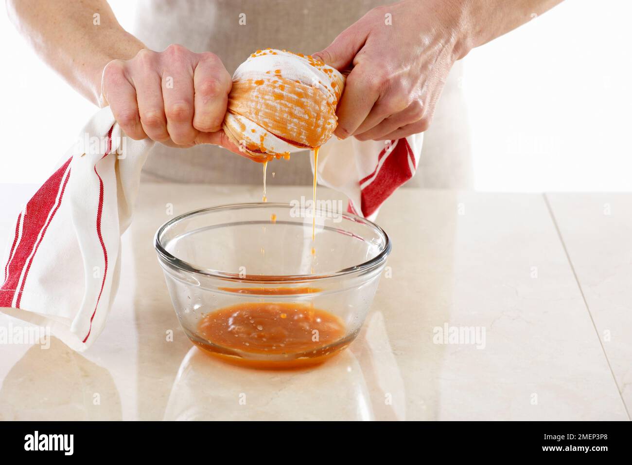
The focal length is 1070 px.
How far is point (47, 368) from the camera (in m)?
0.818
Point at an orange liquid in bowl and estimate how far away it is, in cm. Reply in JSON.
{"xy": [272, 334], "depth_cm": 81.6}
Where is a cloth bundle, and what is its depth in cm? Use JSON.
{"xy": [282, 103], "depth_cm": 77.3}
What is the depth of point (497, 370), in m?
0.827
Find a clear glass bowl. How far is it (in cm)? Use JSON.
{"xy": [271, 279], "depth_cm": 77.8}
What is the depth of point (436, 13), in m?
0.925
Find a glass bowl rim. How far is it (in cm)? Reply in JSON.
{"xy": [265, 278], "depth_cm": 77.9}
